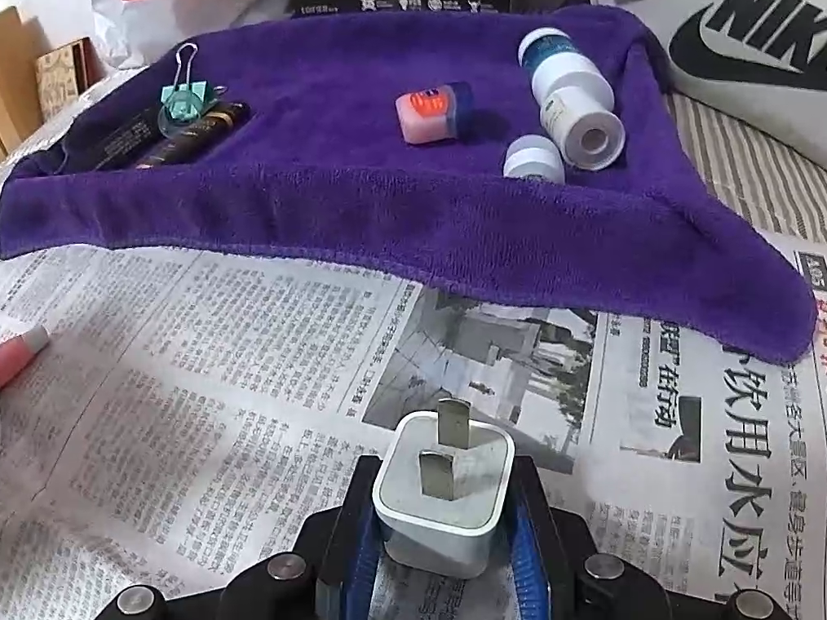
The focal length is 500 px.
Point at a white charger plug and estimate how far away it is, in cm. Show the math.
Location: (442, 482)
Edges: (381, 469), (504, 502)
Apparent size = sqrt((504 - 381)^2 + (502 - 469)^2) = 127 px
Real size: about 2.6 cm
Distance = focal length * real size / apparent size = 500 * 2.6 / 127 = 10.2 cm
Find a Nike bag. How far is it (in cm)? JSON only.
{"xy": [809, 4], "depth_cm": 16.7}
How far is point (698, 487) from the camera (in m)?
0.119
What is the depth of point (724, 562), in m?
0.105
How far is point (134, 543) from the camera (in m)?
0.112
